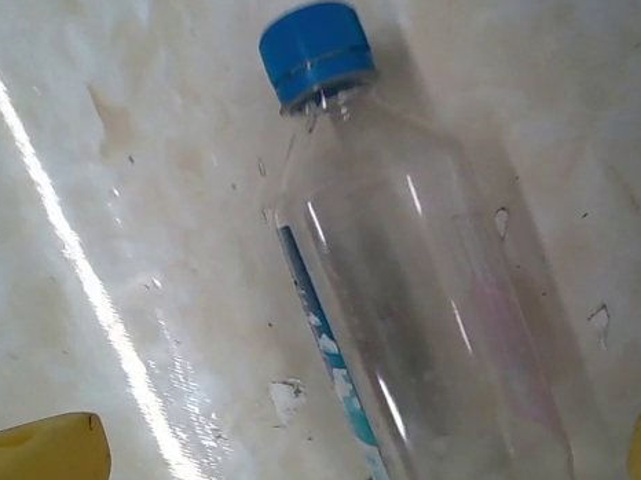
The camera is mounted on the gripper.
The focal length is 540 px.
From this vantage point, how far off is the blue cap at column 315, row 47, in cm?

14.2 cm

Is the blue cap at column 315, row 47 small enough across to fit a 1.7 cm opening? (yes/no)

no

